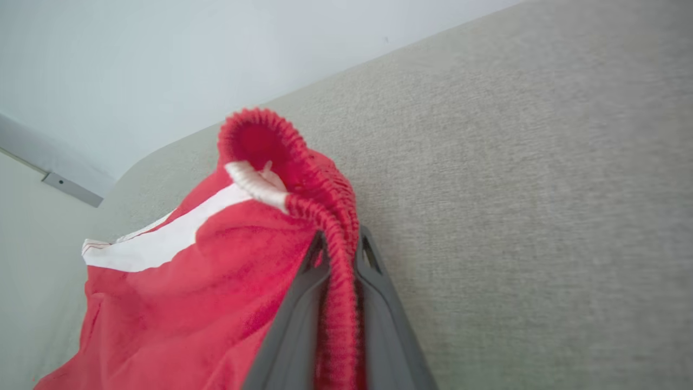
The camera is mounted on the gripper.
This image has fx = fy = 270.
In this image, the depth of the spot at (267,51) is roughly 0.500 metres.
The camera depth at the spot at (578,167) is 0.117 metres.
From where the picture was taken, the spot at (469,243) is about 0.123 metres away.
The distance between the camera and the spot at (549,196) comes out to 0.116 metres.
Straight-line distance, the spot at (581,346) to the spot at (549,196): 0.060 metres.
